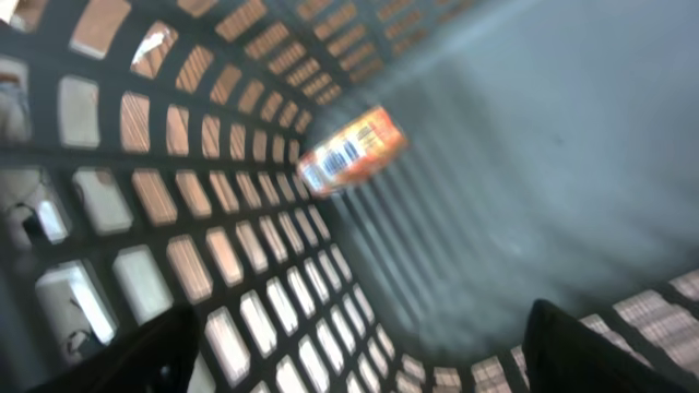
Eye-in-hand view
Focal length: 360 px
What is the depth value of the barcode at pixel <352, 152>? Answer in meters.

0.240 m or so.

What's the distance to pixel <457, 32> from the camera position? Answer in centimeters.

Somewhere near 26.5 cm.

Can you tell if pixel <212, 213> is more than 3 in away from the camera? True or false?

True.

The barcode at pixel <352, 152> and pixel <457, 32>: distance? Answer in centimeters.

It comes to 12.5 cm.

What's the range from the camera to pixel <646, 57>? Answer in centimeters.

Its depth is about 24.1 cm.

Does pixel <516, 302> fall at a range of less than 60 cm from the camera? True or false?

True.

